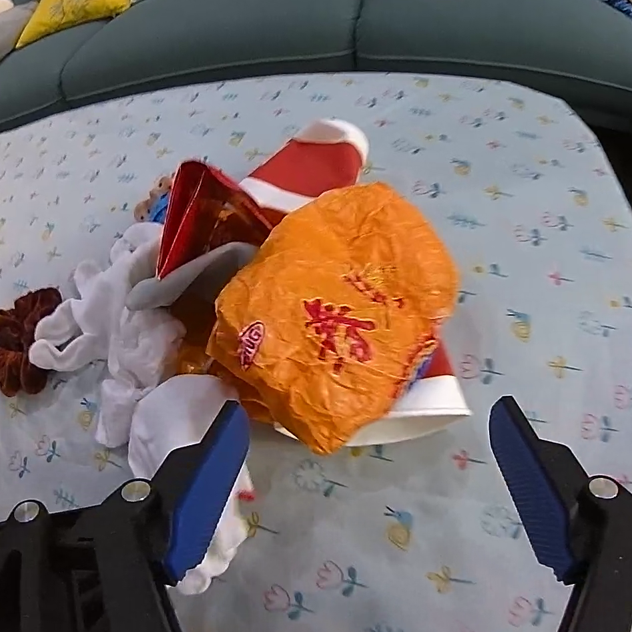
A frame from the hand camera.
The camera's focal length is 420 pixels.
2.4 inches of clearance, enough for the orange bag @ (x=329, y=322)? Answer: no
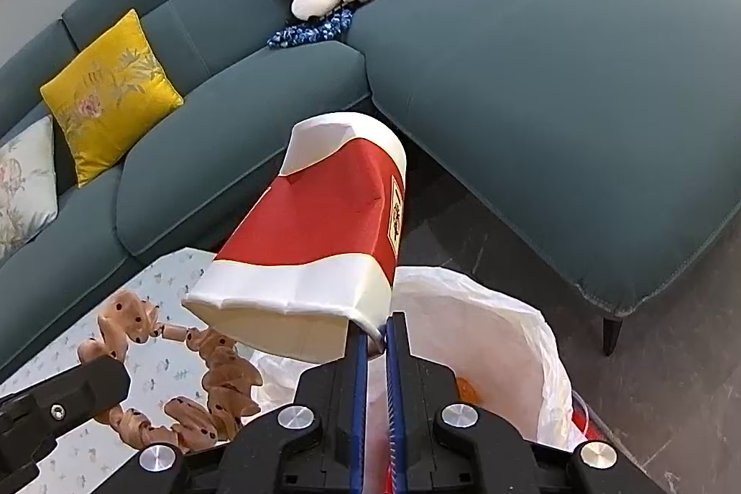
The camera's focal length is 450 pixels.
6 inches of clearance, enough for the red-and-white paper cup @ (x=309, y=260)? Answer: yes
